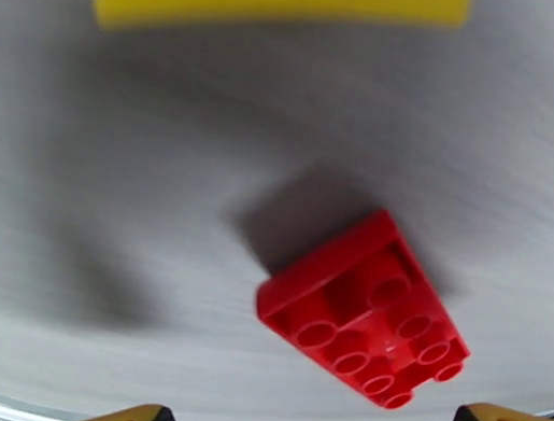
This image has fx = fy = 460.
What's the depth of the spot at pixel (59, 340) in this frame? Answer: 10.1 cm
how far away is the red wedge brick @ (360, 326) from the spot at pixel (59, 340) Answer: 7.5 cm
Is the spot at pixel (505, 344) out past 31 cm from the camera? Answer: no
Depth estimate for the spot at pixel (174, 330), please. Answer: 10.7 cm
Which has more distance from the camera: the spot at pixel (13, 141) or the red wedge brick @ (360, 326)? Answer: the red wedge brick @ (360, 326)
